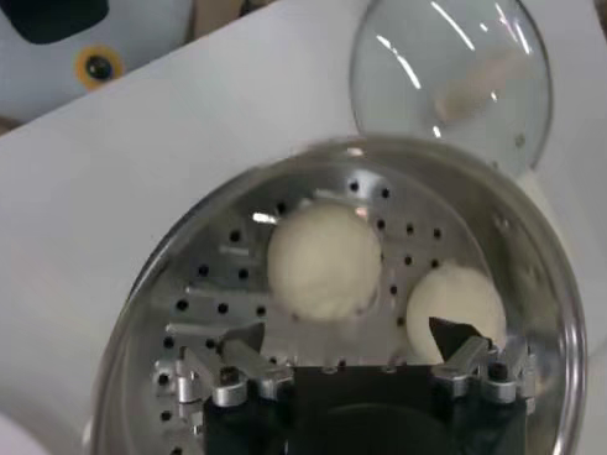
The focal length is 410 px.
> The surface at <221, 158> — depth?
40.3 centimeters
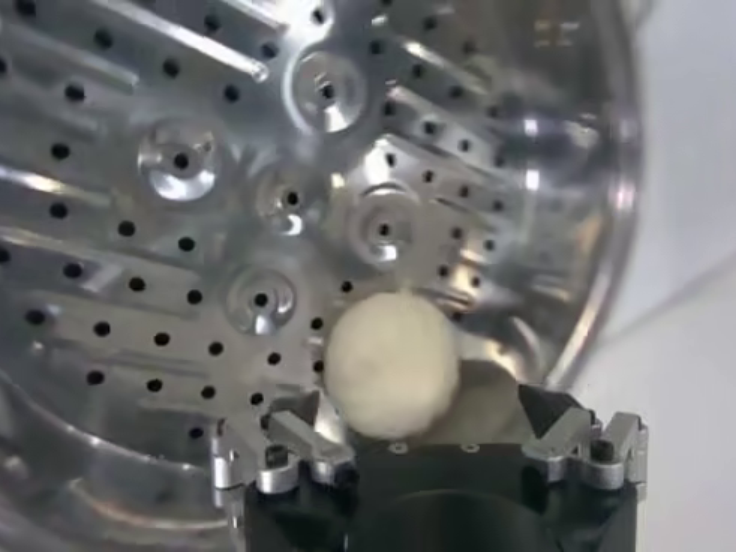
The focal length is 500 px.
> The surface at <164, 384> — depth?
23.7 centimeters
